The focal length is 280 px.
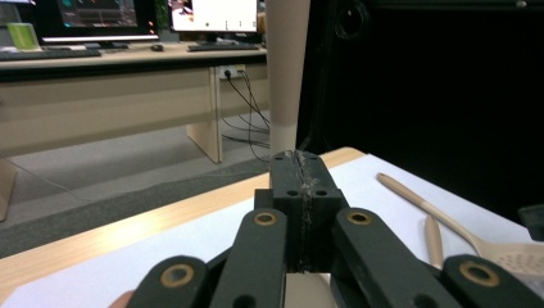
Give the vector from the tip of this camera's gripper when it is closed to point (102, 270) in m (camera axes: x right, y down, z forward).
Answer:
(-0.236, 0.150, 0.257)

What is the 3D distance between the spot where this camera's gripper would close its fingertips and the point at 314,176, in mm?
20

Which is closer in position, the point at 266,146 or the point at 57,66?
the point at 57,66

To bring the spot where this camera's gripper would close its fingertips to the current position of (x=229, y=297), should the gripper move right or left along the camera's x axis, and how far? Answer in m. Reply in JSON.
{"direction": "left", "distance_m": 0.018}

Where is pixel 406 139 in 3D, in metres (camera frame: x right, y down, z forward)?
(0.636, -0.068, 1.299)

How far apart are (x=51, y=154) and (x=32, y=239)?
911 millimetres

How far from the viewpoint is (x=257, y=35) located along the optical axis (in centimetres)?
200.3

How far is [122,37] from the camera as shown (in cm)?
163.6

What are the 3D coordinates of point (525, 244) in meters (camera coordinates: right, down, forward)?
(0.379, 0.135, 0.411)

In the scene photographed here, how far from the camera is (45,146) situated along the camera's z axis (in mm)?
1333

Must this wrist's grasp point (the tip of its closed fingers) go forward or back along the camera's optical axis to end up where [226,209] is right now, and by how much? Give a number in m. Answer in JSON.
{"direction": "forward", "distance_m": 0.381}

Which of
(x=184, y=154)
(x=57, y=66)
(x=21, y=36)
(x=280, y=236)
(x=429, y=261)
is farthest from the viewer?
(x=184, y=154)

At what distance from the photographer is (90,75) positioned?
91.8 centimetres

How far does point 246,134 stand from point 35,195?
1417mm

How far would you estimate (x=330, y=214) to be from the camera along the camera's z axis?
8.1 cm

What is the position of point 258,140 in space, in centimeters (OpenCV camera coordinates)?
(-9.5, -10.5, 223.4)

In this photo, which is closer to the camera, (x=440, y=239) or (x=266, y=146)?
(x=440, y=239)

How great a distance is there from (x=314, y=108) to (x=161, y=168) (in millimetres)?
1073

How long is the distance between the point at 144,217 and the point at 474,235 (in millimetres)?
550

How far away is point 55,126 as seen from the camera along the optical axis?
1320 millimetres

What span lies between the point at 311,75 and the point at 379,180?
1045 mm

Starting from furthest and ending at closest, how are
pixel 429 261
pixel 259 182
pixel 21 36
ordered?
pixel 21 36, pixel 259 182, pixel 429 261

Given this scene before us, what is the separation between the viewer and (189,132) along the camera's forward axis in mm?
2266

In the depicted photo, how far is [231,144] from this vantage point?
220.6 cm

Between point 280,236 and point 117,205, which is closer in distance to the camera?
point 280,236

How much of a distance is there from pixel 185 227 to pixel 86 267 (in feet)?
0.46

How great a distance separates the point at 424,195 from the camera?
55.0cm
